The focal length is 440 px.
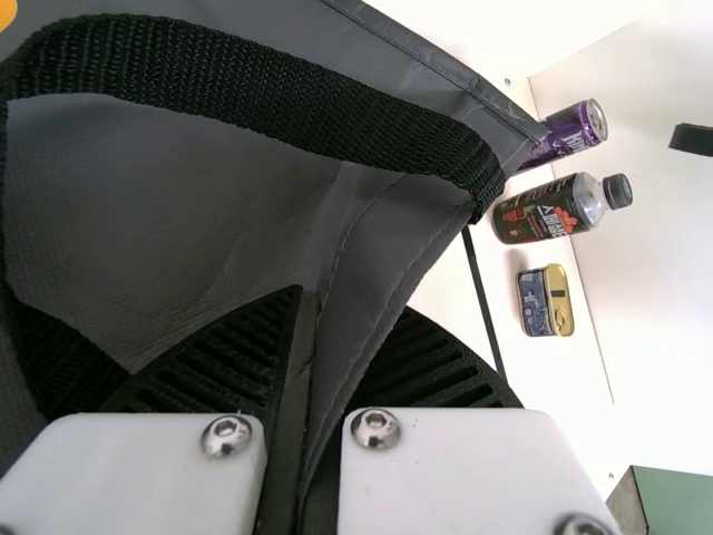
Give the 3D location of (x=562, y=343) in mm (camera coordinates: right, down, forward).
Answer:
(310, 125, 653)

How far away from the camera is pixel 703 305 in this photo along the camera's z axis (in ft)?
2.022

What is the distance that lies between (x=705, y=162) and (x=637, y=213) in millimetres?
106

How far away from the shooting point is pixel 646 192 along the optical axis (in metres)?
0.654

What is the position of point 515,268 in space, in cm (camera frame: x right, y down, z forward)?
(22.3, 1.0, 61.0)

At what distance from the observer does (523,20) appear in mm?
575

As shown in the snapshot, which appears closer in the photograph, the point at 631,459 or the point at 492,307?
the point at 492,307

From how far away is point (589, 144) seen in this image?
0.517 meters

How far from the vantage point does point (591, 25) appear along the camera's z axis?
632mm

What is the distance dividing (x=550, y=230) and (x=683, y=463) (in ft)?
1.460

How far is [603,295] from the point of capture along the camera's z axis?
71.4 centimetres

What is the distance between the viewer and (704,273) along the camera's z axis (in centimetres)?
61.2

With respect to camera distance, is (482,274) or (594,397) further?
(594,397)

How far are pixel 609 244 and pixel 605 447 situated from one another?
0.321 m

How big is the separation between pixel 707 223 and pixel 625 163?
0.141 m

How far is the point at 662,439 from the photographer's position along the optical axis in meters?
0.669

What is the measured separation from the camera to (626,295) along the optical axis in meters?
0.689

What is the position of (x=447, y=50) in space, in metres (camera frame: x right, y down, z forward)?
(0.127, -0.293, 0.604)

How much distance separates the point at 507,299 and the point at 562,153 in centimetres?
19.8

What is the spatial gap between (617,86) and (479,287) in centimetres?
41.3
